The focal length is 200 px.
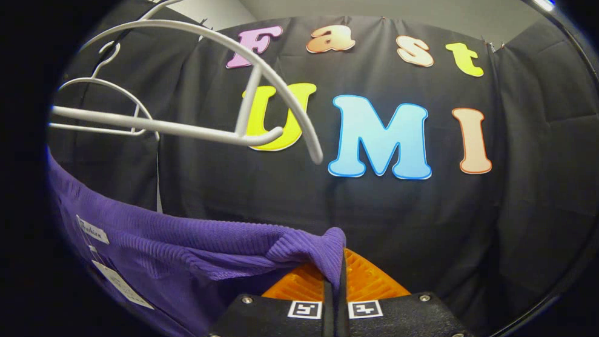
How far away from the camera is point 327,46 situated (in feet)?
2.353

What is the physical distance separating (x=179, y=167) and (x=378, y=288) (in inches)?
38.26

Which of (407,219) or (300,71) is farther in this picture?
(300,71)

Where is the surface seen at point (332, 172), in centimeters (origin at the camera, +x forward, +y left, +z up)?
(62.0, -10.5, -1.5)

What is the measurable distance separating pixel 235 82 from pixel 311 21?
1.852 feet

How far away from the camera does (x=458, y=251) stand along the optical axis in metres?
0.495

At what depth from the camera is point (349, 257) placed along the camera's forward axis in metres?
0.123

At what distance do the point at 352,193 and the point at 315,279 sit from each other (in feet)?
1.736

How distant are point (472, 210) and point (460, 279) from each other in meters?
0.377

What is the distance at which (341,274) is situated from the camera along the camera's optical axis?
101 millimetres

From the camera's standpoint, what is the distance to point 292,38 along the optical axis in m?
0.779

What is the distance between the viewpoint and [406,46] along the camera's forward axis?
61.8cm

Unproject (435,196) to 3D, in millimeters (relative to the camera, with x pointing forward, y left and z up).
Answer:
(531, -447, -112)

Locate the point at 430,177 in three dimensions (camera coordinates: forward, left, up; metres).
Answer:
(0.539, -0.429, -0.038)

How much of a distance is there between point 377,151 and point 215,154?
0.623 meters

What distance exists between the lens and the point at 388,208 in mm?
571

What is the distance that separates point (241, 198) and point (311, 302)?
674mm

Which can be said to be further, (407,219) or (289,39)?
(289,39)

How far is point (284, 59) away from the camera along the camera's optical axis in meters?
0.761

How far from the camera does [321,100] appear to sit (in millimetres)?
674
